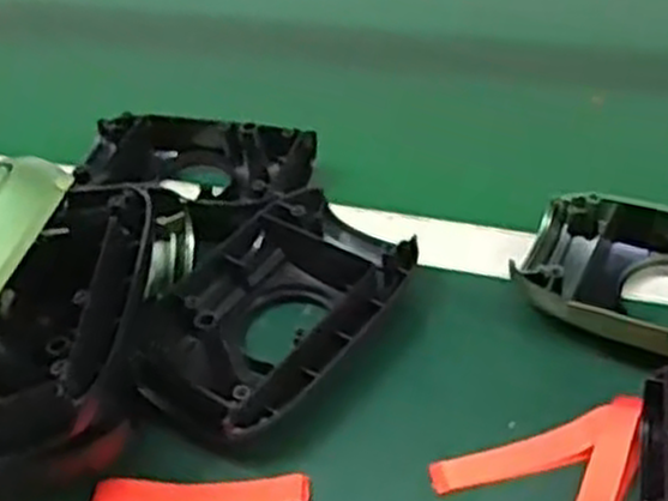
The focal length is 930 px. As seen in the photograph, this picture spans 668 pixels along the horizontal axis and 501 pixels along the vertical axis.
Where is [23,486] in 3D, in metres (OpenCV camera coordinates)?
(-0.144, 0.110, 0.438)

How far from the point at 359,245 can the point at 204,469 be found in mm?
159

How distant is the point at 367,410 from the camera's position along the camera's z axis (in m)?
0.47

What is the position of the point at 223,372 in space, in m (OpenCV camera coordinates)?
(-0.055, 0.061, 0.468)

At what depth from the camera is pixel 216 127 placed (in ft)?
2.01

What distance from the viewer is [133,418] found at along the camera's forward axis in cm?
45.7

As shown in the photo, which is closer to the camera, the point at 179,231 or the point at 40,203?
the point at 40,203

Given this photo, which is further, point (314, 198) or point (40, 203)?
point (314, 198)

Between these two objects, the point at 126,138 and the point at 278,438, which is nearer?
the point at 278,438

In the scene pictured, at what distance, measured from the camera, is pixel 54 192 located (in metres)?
0.46

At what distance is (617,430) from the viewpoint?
42.7 centimetres

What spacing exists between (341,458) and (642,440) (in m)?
0.14

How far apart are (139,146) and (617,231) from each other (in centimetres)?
31.2

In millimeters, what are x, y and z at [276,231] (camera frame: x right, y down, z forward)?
(-33, -11, 541)

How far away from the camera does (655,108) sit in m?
1.00

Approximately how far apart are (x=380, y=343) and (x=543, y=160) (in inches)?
25.95

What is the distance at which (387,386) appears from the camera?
1.581ft

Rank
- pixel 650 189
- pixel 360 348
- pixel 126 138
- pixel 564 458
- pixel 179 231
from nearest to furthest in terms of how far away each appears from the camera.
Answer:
1. pixel 564 458
2. pixel 360 348
3. pixel 179 231
4. pixel 126 138
5. pixel 650 189

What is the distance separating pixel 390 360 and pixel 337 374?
0.03 meters

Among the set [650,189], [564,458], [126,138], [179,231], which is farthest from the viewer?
[650,189]

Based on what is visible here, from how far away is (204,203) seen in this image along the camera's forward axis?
544 mm

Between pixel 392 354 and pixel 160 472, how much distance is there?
0.13 meters

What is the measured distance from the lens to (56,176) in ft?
1.52
